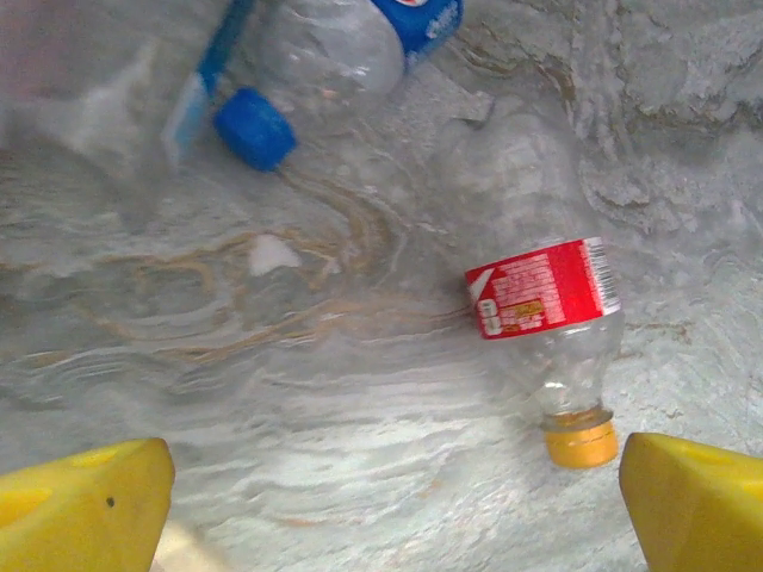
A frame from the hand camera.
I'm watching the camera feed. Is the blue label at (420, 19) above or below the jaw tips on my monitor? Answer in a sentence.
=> In the 2D image, the blue label at (420, 19) is above the jaw tips.
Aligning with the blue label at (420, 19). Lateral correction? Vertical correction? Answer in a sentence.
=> Correction is 10 millimeters to the right and 88 millimeters up.
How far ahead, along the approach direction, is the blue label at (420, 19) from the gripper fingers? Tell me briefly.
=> Roughly 146 millimeters ahead of the tips.
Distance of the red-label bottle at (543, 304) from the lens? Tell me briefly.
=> 181 millimeters, roughly.
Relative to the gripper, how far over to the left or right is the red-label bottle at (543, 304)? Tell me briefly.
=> Probably 58 millimeters to the right.
